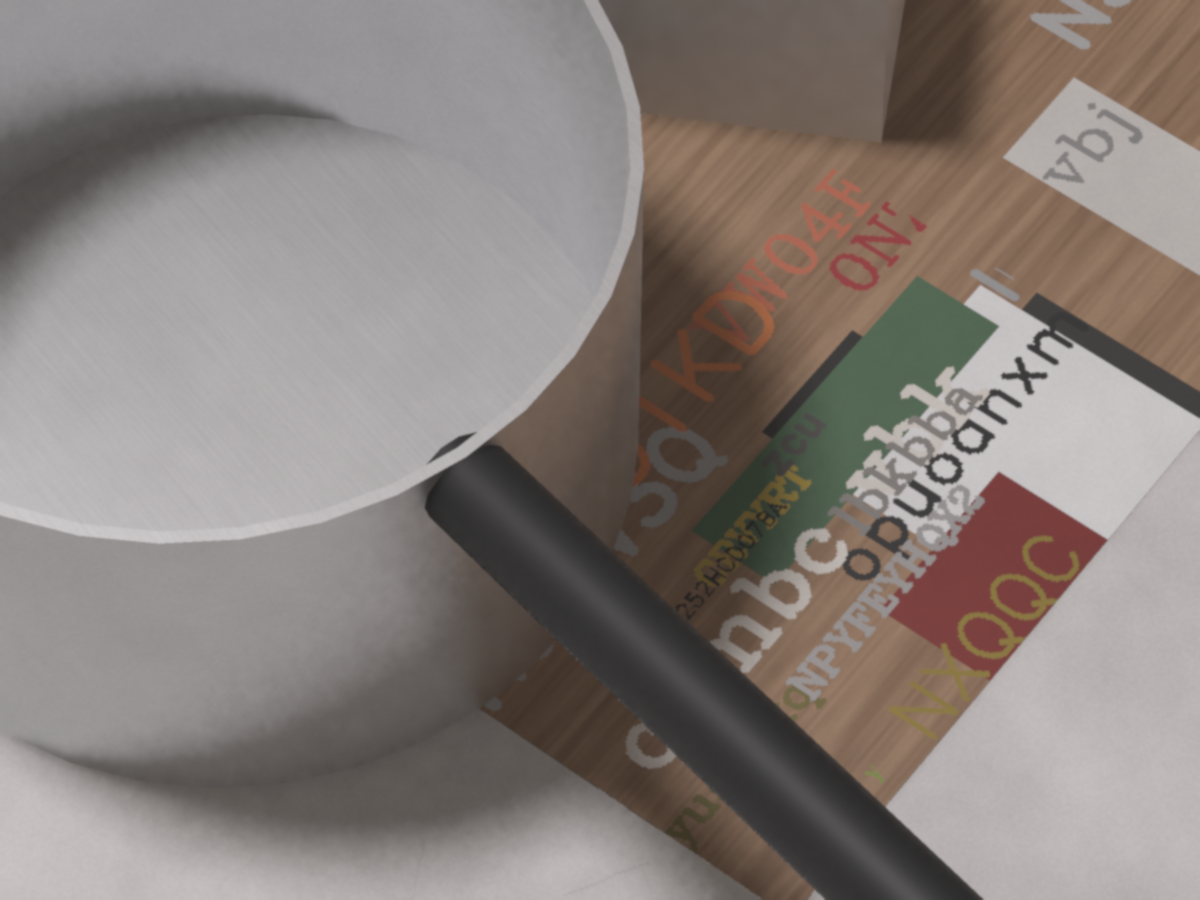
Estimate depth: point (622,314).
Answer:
I'd say 43.5 in.
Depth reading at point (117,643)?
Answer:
43.1 in.
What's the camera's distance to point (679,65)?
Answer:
About 48.5 in from the camera.
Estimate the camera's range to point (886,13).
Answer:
The camera is 47.3 in from point (886,13).
